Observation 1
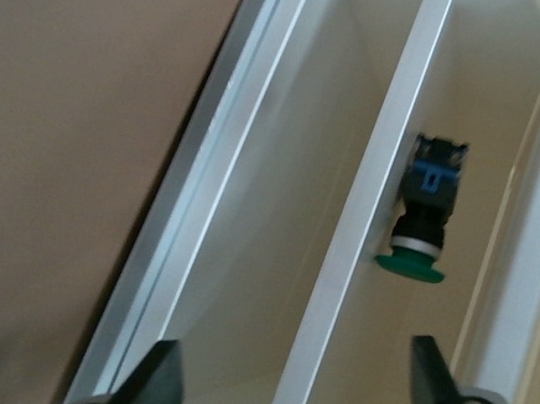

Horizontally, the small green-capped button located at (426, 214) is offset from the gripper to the right.
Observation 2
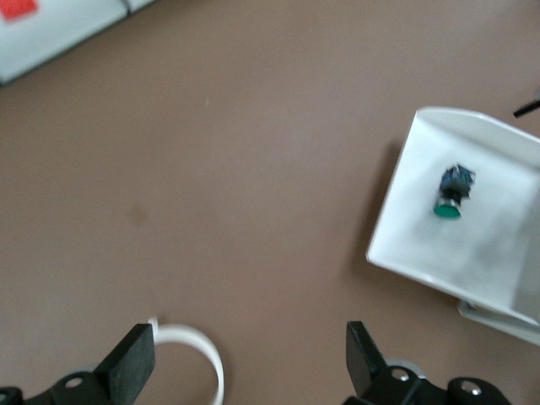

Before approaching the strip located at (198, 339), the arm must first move 103mm to the left and 170mm down.
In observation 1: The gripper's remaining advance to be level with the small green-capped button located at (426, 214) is 77mm.
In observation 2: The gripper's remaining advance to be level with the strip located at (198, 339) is 319mm.
